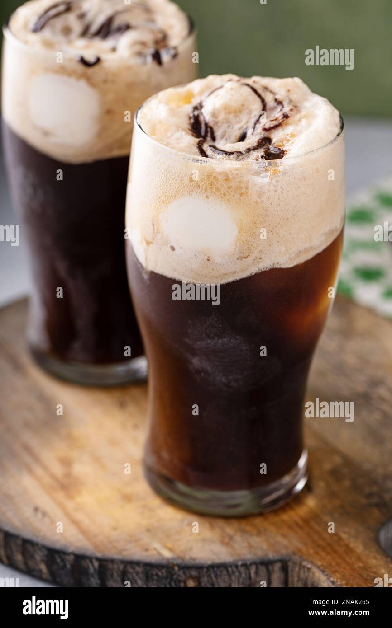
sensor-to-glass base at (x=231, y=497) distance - 56.0 cm
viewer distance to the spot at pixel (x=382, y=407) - 61.6 cm
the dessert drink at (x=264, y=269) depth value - 49.7 cm
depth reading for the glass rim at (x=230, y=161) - 48.4 cm
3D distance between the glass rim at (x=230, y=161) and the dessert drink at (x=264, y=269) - 4.3 cm
